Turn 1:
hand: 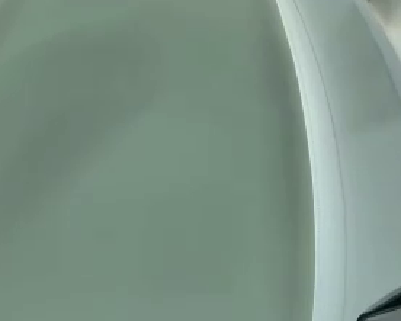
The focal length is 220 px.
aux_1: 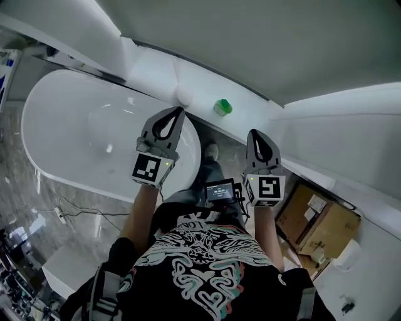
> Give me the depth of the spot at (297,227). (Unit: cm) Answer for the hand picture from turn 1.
~40.5 cm.
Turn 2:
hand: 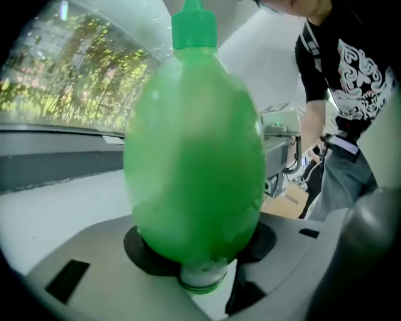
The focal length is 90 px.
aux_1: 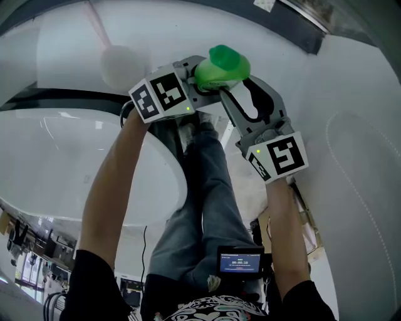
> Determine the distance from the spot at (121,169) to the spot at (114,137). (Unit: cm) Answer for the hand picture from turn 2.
~8.3 cm.
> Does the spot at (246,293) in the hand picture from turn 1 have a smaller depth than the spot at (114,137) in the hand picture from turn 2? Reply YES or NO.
NO.
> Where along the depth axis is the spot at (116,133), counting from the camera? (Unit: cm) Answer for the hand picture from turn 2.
~19.3 cm.
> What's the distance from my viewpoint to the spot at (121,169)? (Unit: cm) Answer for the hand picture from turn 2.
~16.9 cm.
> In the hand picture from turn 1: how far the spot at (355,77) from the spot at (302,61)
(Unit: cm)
~18.7 cm.
